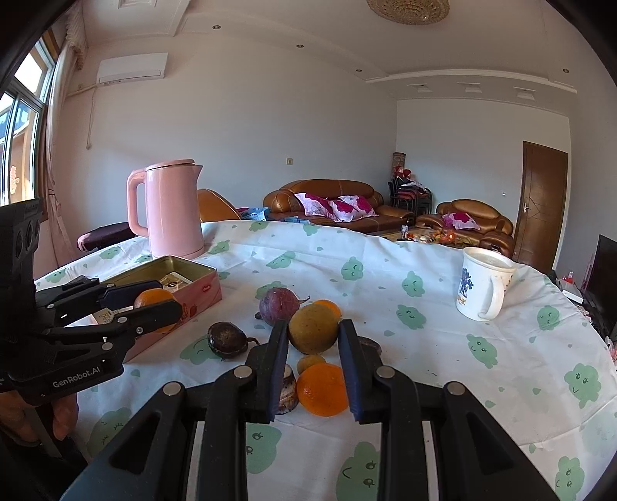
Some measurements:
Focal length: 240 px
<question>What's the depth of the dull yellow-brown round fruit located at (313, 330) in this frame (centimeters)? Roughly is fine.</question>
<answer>11 cm.</answer>
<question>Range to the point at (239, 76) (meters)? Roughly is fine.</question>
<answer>2.08 m.</answer>
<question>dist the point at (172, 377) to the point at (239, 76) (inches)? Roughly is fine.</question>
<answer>124 in.</answer>
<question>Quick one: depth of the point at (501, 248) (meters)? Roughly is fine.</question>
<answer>2.38 m.</answer>
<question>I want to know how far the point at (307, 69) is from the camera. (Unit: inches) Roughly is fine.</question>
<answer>100 in.</answer>
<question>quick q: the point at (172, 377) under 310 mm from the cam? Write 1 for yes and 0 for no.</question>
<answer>1</answer>
